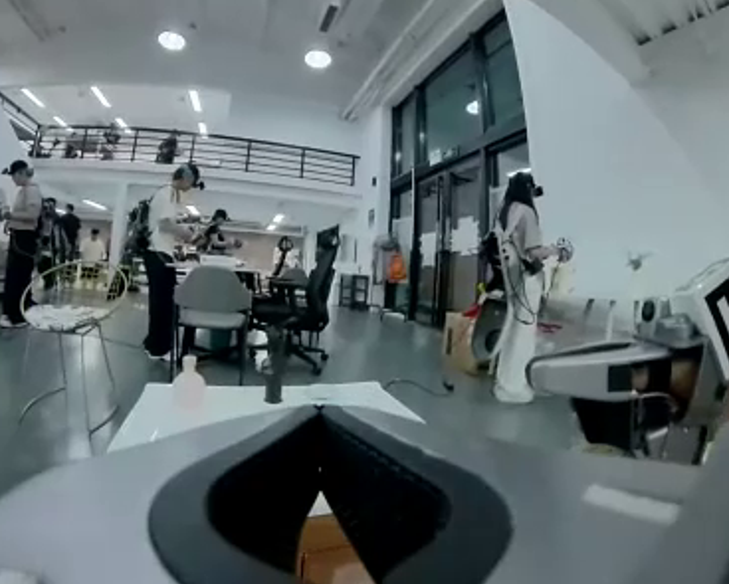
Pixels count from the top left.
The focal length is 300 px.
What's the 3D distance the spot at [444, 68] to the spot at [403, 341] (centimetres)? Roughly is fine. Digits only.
470
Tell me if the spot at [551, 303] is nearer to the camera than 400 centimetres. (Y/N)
Y
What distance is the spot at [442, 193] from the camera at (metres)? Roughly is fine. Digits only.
4.60
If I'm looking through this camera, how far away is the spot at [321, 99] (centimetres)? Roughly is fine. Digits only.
613
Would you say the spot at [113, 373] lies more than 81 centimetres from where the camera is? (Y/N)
Y
